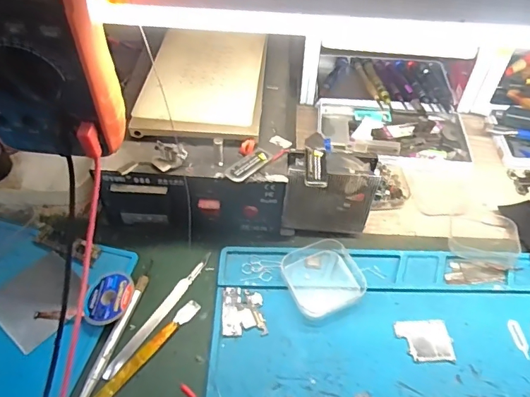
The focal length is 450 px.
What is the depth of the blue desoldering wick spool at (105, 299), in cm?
37.8
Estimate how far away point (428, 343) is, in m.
0.37
